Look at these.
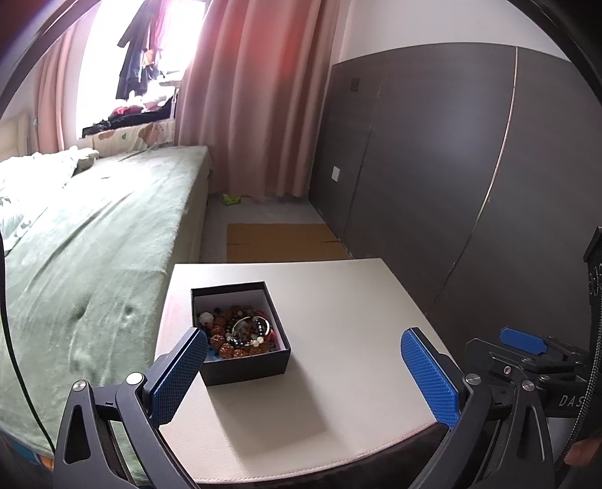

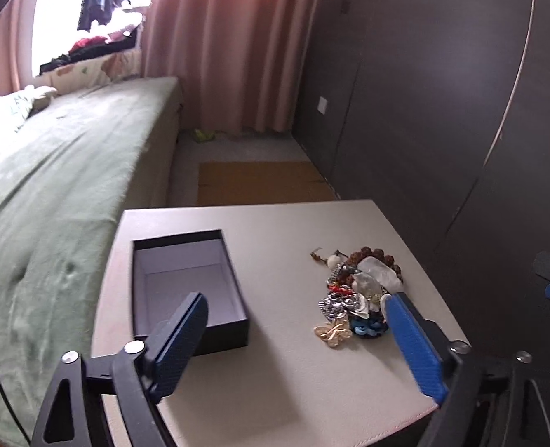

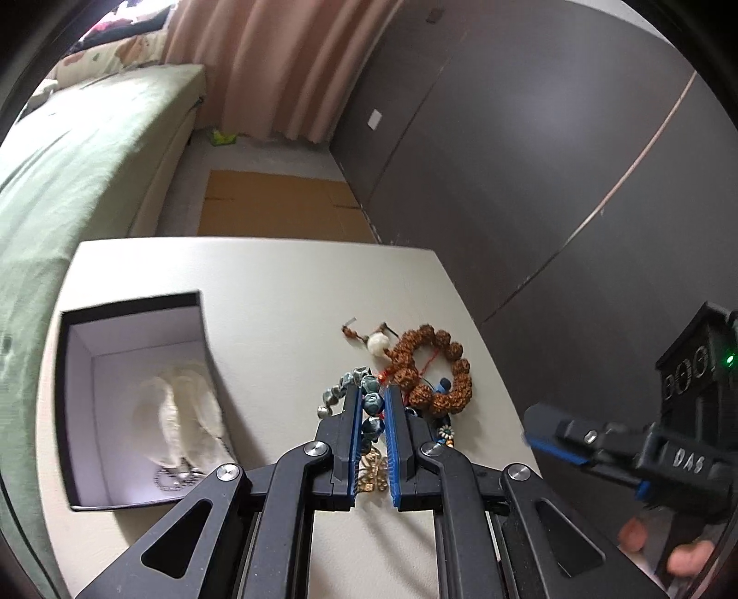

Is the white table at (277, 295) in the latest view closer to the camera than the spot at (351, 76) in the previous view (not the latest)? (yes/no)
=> yes
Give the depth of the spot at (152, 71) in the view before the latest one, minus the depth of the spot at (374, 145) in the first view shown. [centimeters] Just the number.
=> 25.9
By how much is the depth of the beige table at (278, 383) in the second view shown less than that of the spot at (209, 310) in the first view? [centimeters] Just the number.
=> 9.7
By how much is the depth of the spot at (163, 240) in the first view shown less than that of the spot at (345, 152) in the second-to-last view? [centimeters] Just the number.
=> 67.7
